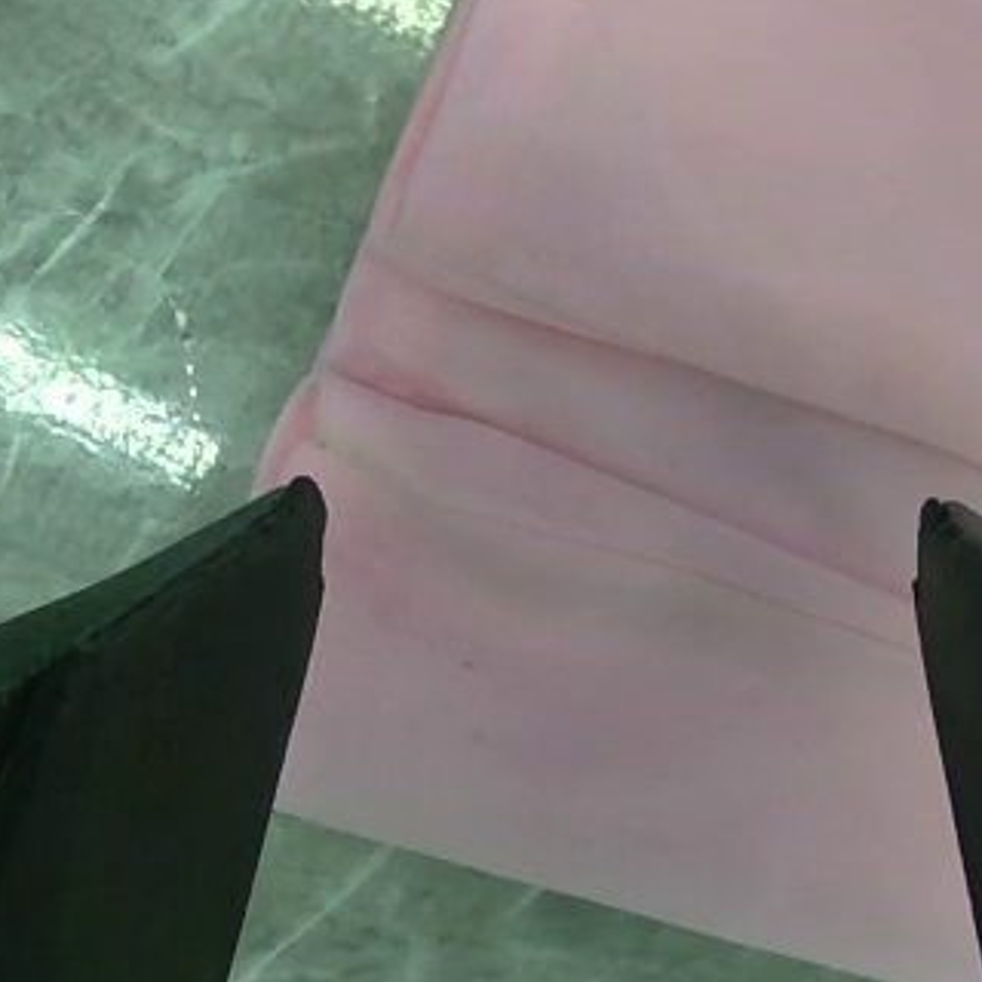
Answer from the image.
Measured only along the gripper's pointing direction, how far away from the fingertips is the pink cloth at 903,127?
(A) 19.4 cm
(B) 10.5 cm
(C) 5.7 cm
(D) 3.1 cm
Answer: B
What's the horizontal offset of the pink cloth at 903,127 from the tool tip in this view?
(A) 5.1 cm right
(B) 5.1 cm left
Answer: A
